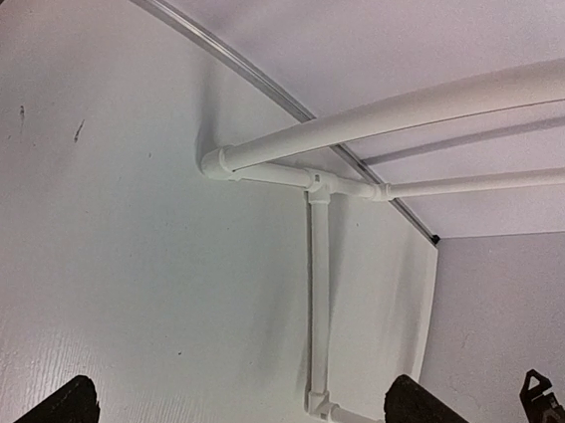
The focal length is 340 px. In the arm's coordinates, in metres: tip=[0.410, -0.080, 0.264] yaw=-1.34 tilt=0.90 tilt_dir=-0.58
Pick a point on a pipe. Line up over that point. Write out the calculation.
Pipe: at (497, 96)
Going straight down, the gripper lands at: (61, 306)
Gap right in the picture: about 0.141 m
Gap up in the picture: about 0.134 m
Picture right, in the arm's axes = (cos(yaw), sin(yaw)) = (cos(-1.34), sin(-1.34)) = (0.229, -0.973)
Picture up, in the arm's axes = (-sin(yaw), cos(yaw)) = (0.973, 0.229)
Move = gap right * picture right + gap up * picture up = 0.141 * (0.229, -0.973) + 0.134 * (0.973, 0.229) = (0.163, -0.107) m
Target = tip + move = (0.410, -0.080) + (0.163, -0.107) = (0.573, -0.187) m
Distance to move = sqrt(0.163^2 + (-0.107)^2) = 0.195 m
Already lined up (within 0.02 m)? 0.195 >= 0.02, so no
